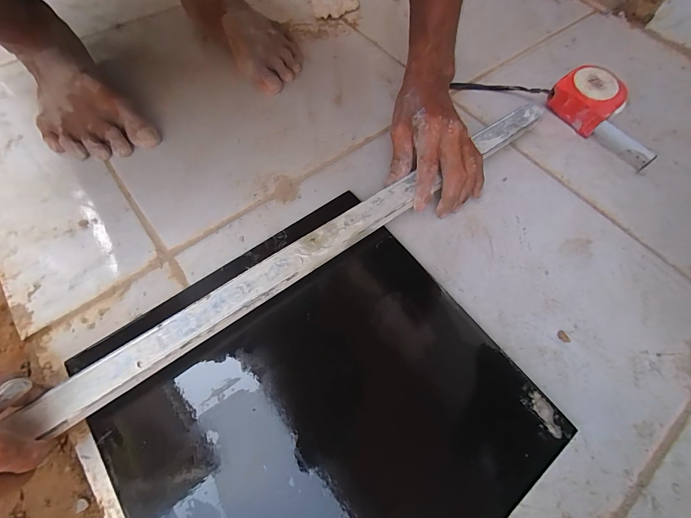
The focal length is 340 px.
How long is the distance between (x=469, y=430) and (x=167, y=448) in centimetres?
53.2

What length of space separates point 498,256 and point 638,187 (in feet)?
0.74

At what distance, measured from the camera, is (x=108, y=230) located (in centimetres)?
34.8

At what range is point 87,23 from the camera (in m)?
0.51

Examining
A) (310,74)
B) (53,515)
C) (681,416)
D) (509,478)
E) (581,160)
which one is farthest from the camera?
(509,478)

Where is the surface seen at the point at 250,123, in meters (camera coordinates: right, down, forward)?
(-0.120, -0.171, 0.427)

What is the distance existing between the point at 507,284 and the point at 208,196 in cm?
32.9

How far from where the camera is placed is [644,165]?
15.91 inches

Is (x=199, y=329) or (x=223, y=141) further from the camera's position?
(x=223, y=141)

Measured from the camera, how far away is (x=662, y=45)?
1.826ft

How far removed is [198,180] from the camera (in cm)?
38.5

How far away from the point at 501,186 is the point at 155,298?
1.274ft

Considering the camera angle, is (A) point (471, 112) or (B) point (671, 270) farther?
(A) point (471, 112)

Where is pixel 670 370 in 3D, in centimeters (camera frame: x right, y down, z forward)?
(29.6, 10.1, 30.6)

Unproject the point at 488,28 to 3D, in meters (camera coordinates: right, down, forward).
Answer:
(0.240, -0.388, 0.558)

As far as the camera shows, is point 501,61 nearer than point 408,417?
Yes

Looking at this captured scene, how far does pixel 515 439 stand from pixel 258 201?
21.51 inches

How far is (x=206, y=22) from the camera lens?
45.9 cm

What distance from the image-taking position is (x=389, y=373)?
2.041 feet

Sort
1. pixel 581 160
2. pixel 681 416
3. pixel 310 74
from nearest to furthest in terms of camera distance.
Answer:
pixel 681 416, pixel 581 160, pixel 310 74

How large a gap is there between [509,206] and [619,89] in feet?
0.73

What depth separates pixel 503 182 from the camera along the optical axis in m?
0.40

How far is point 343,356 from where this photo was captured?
647 mm
